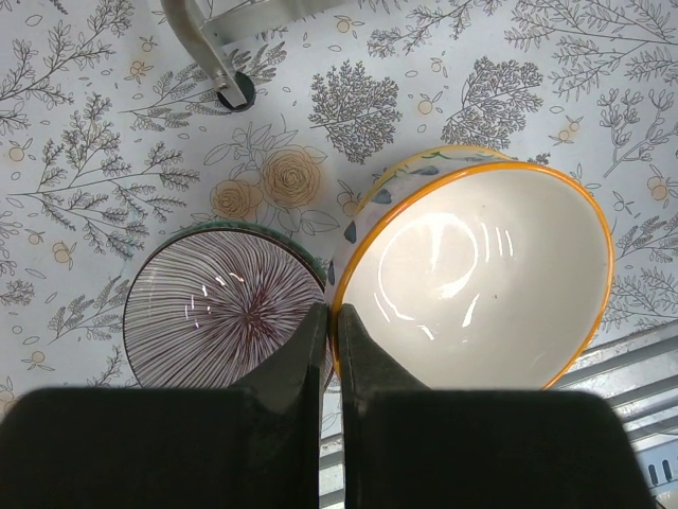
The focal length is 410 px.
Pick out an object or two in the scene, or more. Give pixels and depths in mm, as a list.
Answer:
- purple-striped bowl [217, 318]: 255 mm

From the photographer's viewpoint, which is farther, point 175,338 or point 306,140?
point 306,140

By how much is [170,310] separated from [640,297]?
0.318 metres

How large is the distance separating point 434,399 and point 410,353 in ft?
0.481

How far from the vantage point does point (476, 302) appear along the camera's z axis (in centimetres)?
18.0

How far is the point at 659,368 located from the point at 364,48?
30.9 cm

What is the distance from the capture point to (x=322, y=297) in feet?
0.709

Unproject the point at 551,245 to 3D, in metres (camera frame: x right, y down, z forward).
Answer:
(0.084, -0.006, 0.165)

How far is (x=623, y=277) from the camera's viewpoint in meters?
0.289

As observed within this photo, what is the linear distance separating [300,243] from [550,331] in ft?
0.528

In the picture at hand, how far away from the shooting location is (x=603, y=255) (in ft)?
0.506

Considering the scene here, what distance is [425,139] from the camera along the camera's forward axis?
27.0cm

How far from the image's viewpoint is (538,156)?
0.274 meters

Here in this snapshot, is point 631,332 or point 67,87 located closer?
point 67,87

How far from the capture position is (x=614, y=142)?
0.902 feet

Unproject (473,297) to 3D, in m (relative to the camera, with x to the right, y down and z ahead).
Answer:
(0.057, 0.016, 0.180)

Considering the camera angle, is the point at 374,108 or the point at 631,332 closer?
the point at 374,108

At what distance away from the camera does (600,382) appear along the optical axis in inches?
11.78
